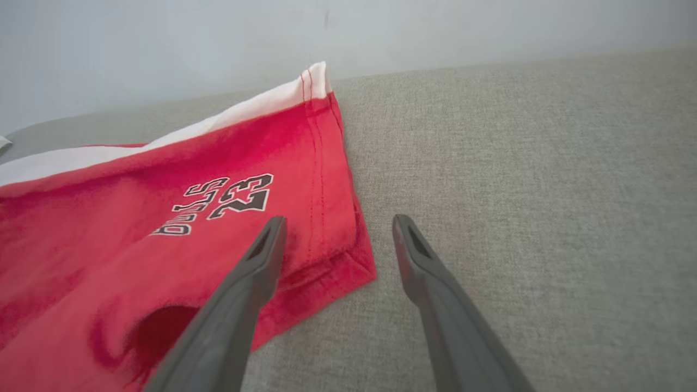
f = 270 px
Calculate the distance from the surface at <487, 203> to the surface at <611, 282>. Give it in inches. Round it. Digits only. 2
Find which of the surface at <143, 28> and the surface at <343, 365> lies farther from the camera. surface at <143, 28>
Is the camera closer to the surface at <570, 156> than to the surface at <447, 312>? No
